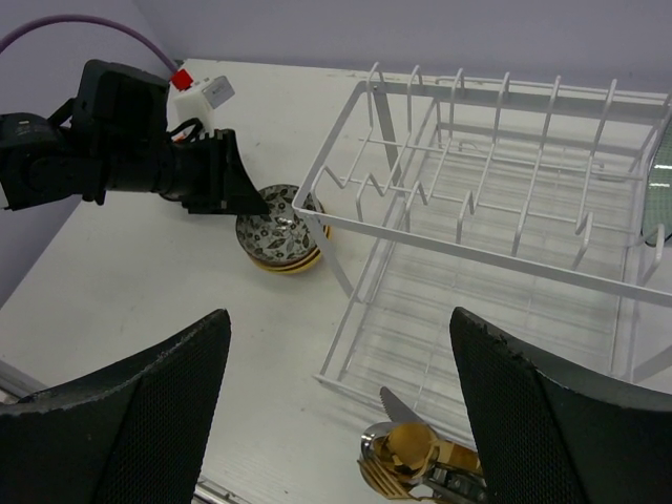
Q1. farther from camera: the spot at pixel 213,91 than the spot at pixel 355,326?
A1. No.

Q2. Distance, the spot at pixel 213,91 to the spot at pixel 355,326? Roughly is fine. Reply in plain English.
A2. It's about 328 mm.

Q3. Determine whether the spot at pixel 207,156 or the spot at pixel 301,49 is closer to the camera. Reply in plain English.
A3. The spot at pixel 207,156 is in front.

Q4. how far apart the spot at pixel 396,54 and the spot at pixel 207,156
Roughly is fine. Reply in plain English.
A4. My estimate is 439 mm.

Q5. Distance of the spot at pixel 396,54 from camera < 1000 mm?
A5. Yes.

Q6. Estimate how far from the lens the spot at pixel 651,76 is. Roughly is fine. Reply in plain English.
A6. It's about 606 mm away.

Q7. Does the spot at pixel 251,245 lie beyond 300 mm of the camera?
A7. Yes.

